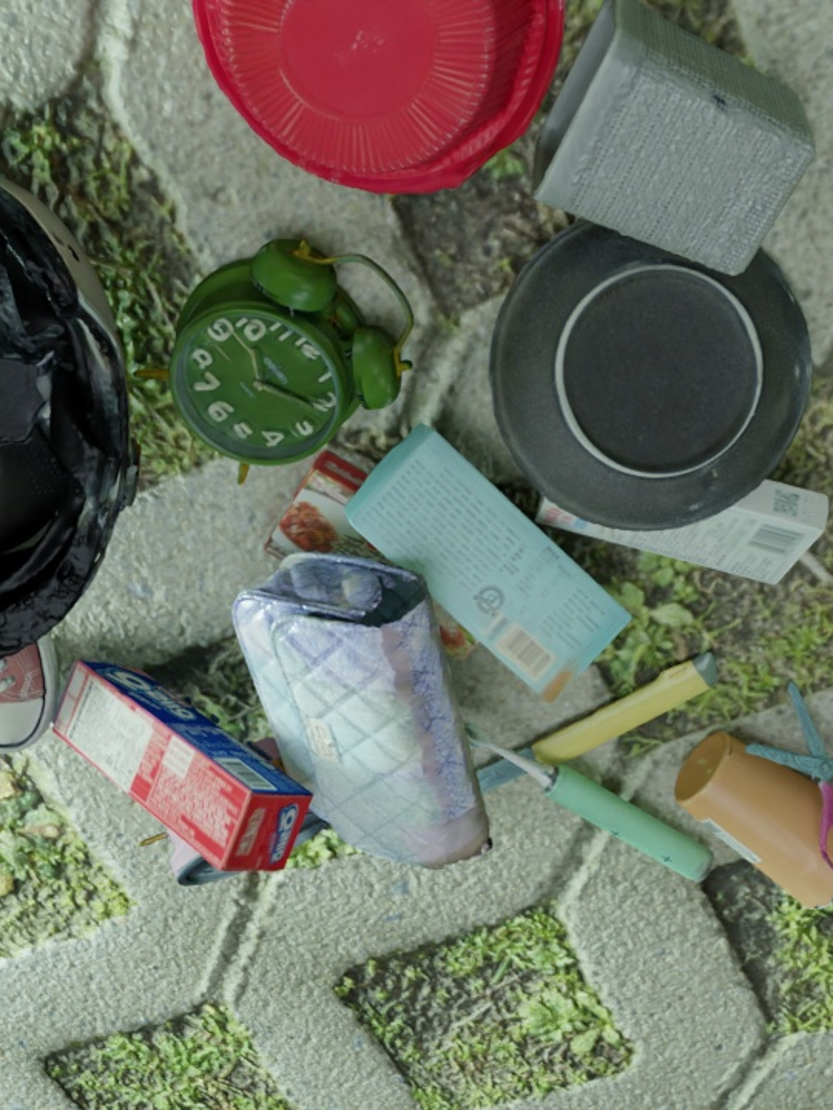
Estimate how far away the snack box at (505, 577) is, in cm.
85.6
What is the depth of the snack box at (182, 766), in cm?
91.9
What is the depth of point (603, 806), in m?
0.979
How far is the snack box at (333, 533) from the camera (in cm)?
90.3
